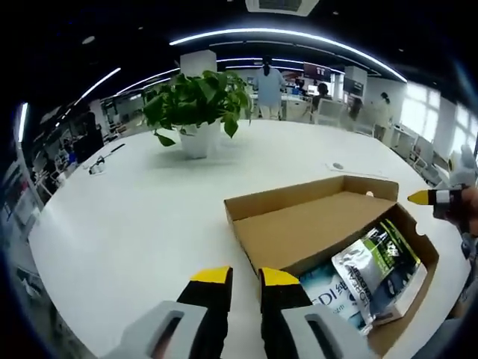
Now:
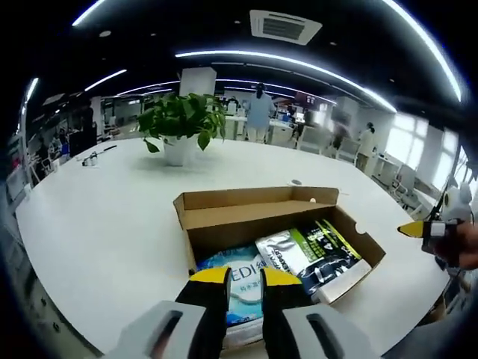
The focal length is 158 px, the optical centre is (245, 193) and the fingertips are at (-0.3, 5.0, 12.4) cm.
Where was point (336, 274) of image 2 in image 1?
[403, 284]
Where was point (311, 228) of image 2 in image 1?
[379, 233]
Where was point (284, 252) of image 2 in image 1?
[361, 268]
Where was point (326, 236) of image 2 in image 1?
[392, 241]
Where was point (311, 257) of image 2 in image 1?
[384, 269]
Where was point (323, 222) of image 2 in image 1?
[387, 223]
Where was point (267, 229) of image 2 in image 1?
[337, 240]
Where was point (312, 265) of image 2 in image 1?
[386, 278]
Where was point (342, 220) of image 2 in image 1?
[404, 220]
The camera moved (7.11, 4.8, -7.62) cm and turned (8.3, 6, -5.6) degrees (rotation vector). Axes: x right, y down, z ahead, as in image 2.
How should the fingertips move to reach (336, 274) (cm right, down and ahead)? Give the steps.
Same point in image 1: (403, 284)
Lens distortion: too large to triangulate
Estimated depth ≈ 18.2 cm
Right of the camera ≈ 13.4 cm
Down from the camera ≈ 12.0 cm
Offset = (right, down, depth) - fingertips = (13.4, 12.0, 18.2) - (-0.3, 5.0, 12.4) = (13.7, 7.0, 5.8) cm
Between the fingers? no
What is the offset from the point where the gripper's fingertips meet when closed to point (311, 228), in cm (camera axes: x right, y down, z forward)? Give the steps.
Same point in image 1: (379, 233)
Lens distortion: too large to triangulate
Estimated depth ≈ 26.7 cm
Right of the camera ≈ 12.1 cm
Down from the camera ≈ 6.4 cm
Offset = (right, down, depth) - fingertips = (12.1, 6.4, 26.7) - (-0.3, 5.0, 12.4) = (12.4, 1.4, 14.3) cm
Between the fingers? no
